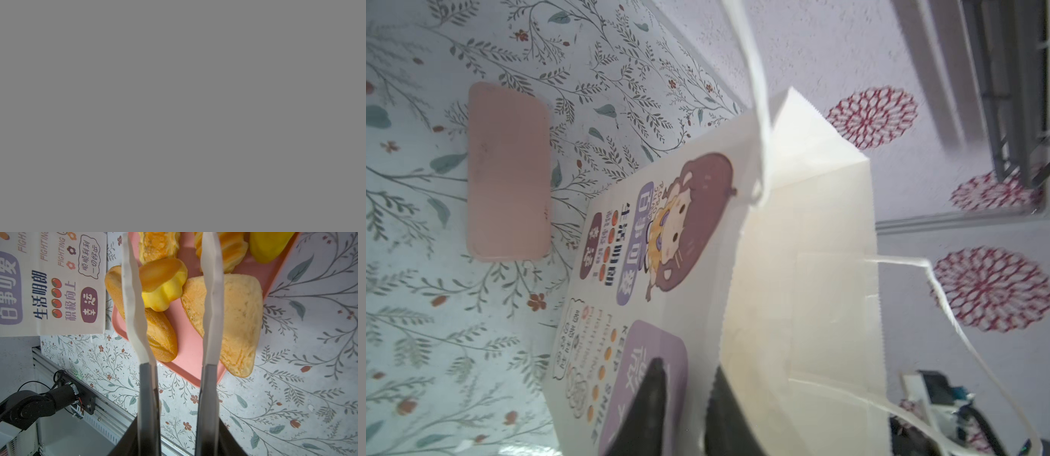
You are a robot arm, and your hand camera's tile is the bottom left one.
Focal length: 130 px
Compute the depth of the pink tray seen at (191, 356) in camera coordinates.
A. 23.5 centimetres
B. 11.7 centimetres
A. 23.5 centimetres
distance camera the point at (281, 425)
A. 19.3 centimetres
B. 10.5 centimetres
A. 19.3 centimetres
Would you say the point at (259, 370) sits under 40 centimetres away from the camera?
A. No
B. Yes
B. Yes
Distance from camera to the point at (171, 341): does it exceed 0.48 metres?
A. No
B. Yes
A. No
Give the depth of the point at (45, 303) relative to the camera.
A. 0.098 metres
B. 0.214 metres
B. 0.214 metres
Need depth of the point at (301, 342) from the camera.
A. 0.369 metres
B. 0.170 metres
B. 0.170 metres
